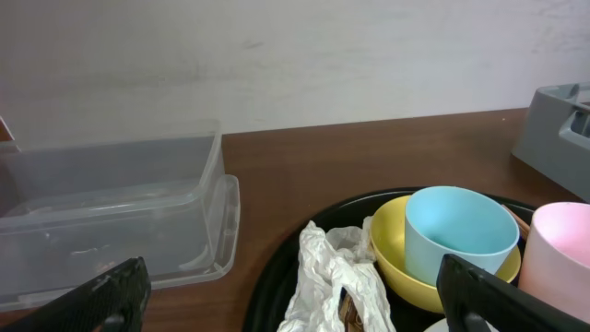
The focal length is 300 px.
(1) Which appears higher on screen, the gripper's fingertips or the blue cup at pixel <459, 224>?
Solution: The blue cup at pixel <459, 224> is higher in the image.
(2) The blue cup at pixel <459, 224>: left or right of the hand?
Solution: Right!
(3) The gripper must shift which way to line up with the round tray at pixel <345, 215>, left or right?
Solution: From what I can see, right.
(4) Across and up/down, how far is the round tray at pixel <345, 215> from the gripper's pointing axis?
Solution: Move the gripper 5.9 cm to the right and 13.9 cm down.
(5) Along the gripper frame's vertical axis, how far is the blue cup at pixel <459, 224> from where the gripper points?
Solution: The up/down move of the end effector in its own frame that lines it up with the blue cup at pixel <459, 224> is 9.1 cm down.
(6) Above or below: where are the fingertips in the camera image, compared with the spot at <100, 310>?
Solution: The fingertips appear above the spot at <100, 310> in the camera image.
